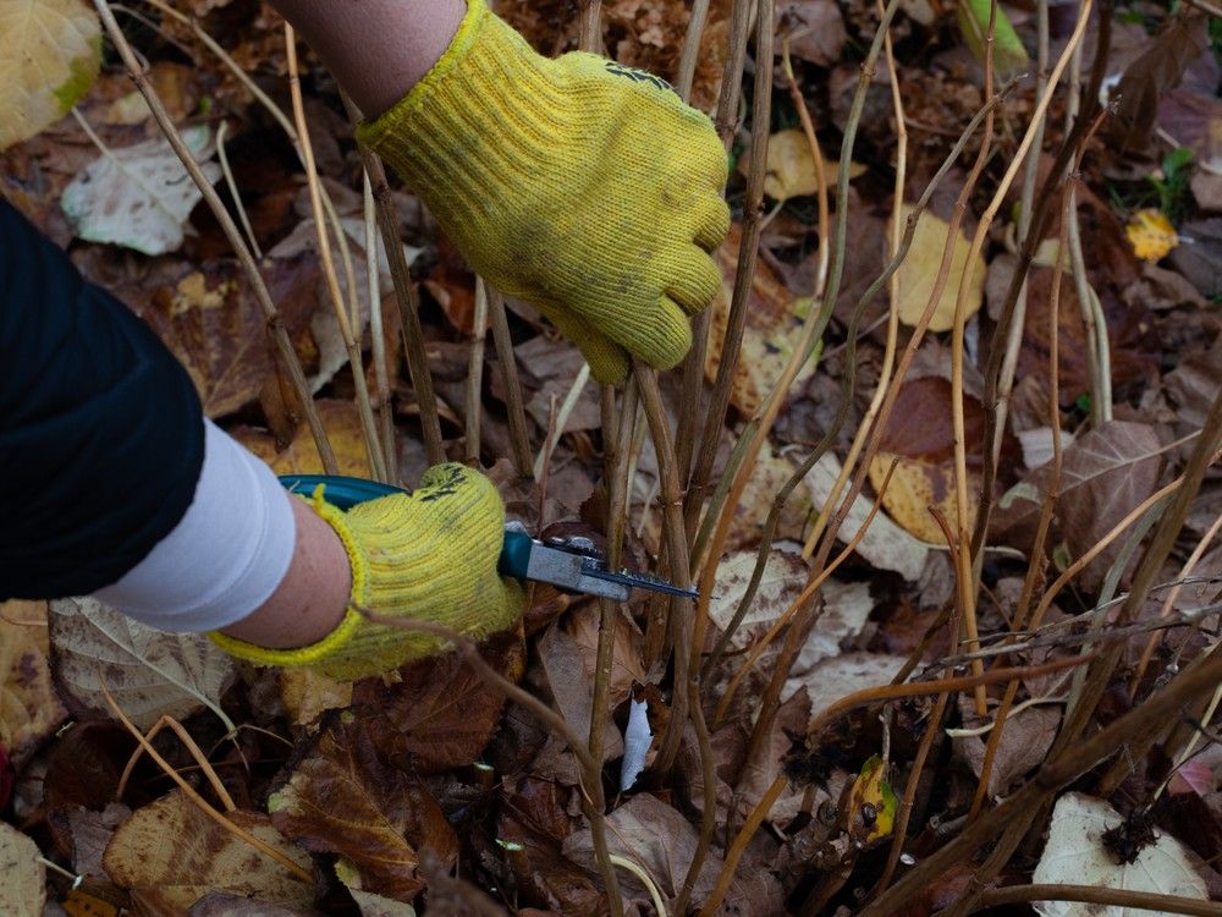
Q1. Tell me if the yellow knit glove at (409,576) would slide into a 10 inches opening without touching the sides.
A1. Yes

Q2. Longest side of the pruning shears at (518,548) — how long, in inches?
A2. 8.1 inches

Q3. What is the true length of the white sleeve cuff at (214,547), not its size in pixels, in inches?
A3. 3.2 inches

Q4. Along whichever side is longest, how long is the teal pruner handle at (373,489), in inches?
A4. 5.1 inches

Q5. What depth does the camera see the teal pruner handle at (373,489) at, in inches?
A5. 31.8 inches

